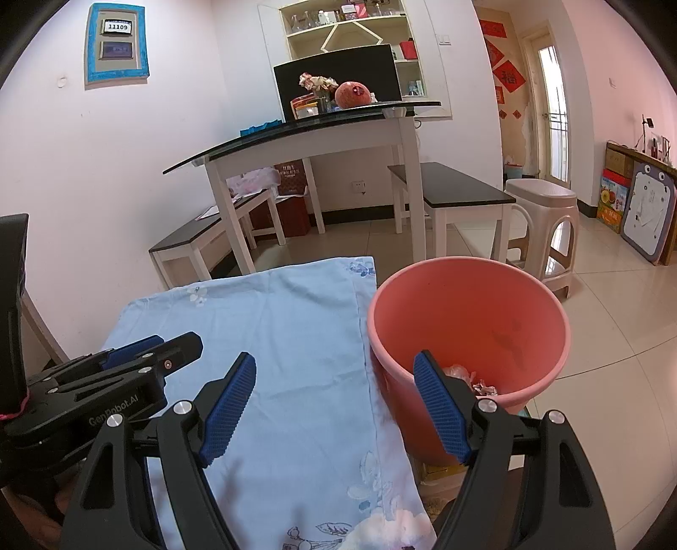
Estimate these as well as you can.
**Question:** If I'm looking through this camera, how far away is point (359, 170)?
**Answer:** 1.756 m.

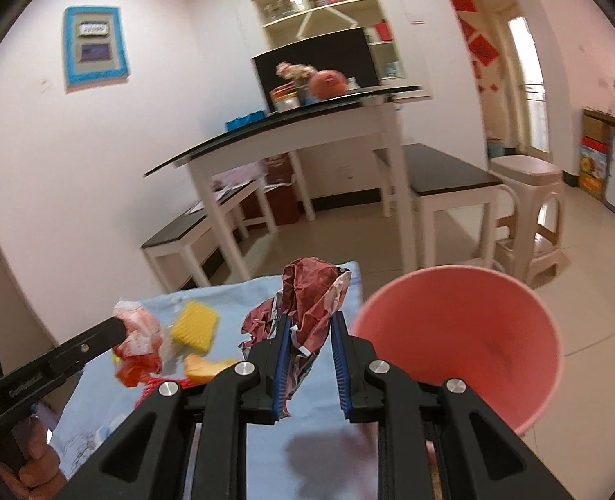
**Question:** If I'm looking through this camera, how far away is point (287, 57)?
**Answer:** 1.193 m.

